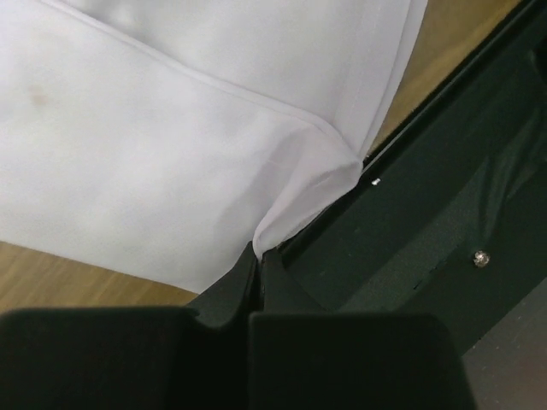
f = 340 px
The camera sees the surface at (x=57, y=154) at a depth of 13.6 centimeters.
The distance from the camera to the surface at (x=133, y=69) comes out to 13.3 centimeters.
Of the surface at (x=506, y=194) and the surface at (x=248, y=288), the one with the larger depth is the surface at (x=506, y=194).
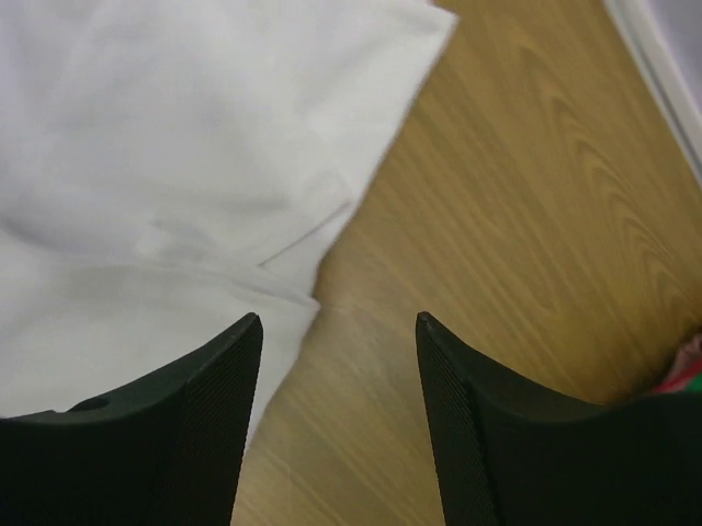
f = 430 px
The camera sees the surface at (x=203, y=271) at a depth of 21.3 centimeters.
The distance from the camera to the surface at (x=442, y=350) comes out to 10.7 centimeters.
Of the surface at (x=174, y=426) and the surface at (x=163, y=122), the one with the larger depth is the surface at (x=163, y=122).
